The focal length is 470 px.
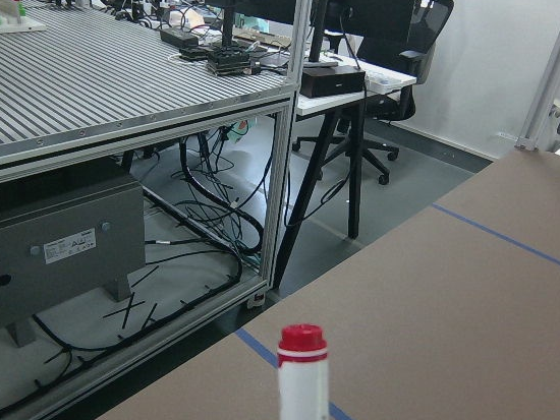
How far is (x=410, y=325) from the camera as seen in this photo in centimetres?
49.4

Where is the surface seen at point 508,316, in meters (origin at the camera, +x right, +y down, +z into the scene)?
(0.250, 0.117, 0.524)

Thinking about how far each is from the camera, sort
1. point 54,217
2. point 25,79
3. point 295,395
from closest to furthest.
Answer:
point 295,395 → point 25,79 → point 54,217

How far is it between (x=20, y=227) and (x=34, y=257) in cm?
10.1

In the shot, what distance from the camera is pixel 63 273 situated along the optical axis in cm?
126.8

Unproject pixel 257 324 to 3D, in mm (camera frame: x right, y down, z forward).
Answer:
(-23, 114, 470)

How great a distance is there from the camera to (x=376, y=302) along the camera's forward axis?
20.44 inches

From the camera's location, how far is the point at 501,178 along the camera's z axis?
835 millimetres

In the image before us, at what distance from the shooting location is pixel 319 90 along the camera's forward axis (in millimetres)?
1446

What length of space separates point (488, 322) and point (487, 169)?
0.430 m

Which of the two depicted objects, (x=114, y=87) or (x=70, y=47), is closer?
(x=114, y=87)

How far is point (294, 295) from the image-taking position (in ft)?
1.686

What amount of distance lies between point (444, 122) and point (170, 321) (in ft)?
7.090

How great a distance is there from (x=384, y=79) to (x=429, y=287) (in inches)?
44.94

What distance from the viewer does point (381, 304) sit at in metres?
0.518

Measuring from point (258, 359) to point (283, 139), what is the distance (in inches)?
39.77

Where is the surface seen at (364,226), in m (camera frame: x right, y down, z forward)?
(0.394, 0.076, 2.230)

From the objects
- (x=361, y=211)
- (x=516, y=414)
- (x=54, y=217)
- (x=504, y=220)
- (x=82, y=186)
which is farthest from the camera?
(x=361, y=211)

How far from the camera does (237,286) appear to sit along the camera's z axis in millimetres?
1602

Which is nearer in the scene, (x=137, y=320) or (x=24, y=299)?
(x=24, y=299)

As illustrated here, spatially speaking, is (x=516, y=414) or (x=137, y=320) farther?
(x=137, y=320)

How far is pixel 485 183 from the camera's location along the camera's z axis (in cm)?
81.2

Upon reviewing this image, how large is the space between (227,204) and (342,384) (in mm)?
1154
